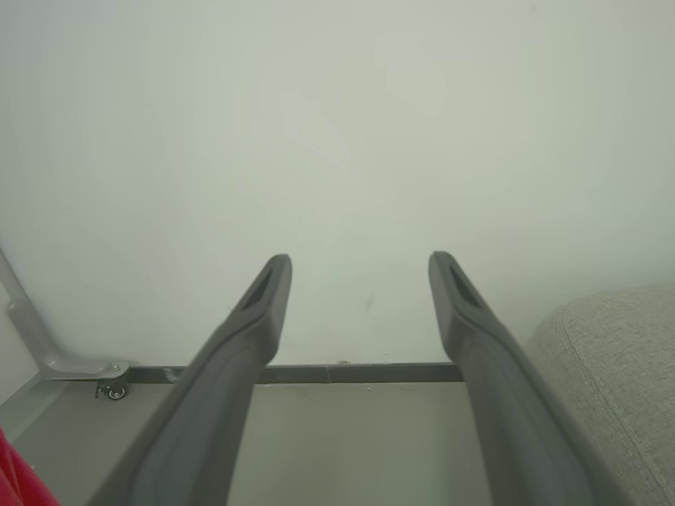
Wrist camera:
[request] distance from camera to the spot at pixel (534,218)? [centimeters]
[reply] 54.0 centimeters
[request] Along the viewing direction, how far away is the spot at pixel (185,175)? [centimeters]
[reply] 60.2 centimeters
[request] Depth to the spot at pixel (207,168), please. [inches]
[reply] 23.3 inches
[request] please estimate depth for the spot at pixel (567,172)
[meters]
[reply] 0.503 meters
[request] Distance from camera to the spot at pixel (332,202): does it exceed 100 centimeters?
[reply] Nope
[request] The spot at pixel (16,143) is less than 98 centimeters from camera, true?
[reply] Yep
